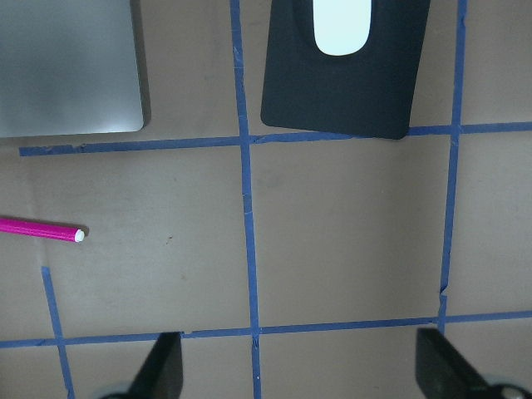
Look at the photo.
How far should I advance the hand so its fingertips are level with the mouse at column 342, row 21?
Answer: 260 mm.
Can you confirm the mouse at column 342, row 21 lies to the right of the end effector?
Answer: Yes.
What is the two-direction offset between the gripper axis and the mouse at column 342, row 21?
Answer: 65 mm right and 221 mm up.
